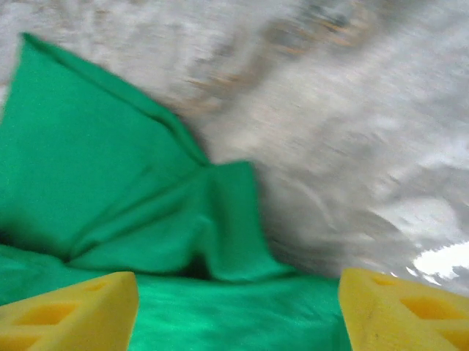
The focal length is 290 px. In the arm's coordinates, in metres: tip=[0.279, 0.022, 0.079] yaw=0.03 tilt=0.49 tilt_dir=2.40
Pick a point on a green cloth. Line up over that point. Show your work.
Green cloth: pixel (110, 189)
Spot straight below the gripper: (281, 227)
Gap right in the picture: about -0.115 m
Gap up in the picture: about 0.017 m
Picture right, in the arm's axes = (cos(yaw), sin(yaw)) = (cos(0.03), sin(0.03)) = (1.000, 0.030)
Picture up, in the arm's axes = (-sin(yaw), cos(yaw)) = (-0.030, 1.000)
Move = gap right * picture right + gap up * picture up = -0.115 * (1.000, 0.030) + 0.017 * (-0.030, 1.000) = (-0.116, 0.014) m
New position = tip + move = (0.279, 0.022) + (-0.116, 0.014) = (0.163, 0.036) m
Length of the move = sqrt((-0.116)^2 + 0.014^2) = 0.117 m
Already lined up (within 0.02 m)? 0.117 >= 0.02, so no
